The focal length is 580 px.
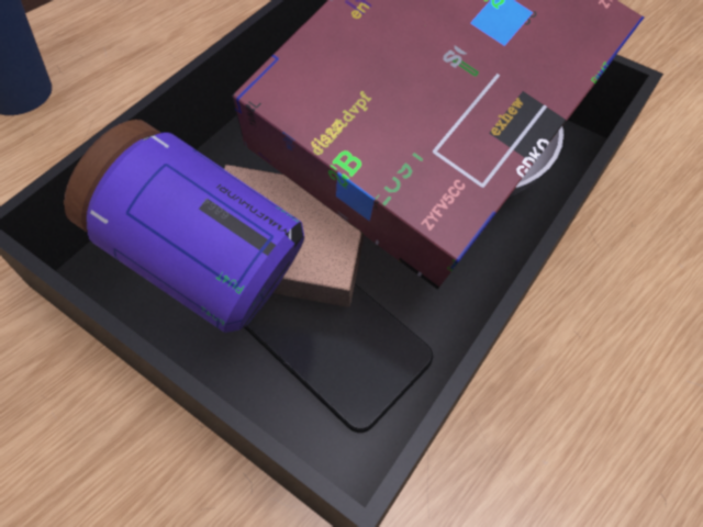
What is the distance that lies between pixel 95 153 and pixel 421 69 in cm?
19.5

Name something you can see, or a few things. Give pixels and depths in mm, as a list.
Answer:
- phone (344, 352): 390 mm
- jar (182, 223): 300 mm
- box (425, 110): 348 mm

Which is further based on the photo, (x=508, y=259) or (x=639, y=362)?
(x=508, y=259)

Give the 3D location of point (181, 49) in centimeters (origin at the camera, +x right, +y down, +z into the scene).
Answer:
(-16.5, -20.8, 56.5)

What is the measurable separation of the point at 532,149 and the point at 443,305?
5.13 inches

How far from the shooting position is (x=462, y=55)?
0.361 m

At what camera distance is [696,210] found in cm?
47.3

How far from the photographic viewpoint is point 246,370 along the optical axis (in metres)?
0.391

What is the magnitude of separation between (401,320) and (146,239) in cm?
18.7

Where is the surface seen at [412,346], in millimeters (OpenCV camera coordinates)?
(41, 56, 393)

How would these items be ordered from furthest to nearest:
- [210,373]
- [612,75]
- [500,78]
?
[612,75], [210,373], [500,78]

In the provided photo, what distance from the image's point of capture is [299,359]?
387mm

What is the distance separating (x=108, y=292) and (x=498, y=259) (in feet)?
0.949

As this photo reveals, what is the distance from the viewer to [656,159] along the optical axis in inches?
19.73

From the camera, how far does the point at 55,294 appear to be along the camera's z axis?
356 millimetres

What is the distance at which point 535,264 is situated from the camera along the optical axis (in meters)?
0.354

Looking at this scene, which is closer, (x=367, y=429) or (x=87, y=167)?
(x=87, y=167)

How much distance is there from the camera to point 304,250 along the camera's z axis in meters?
0.381
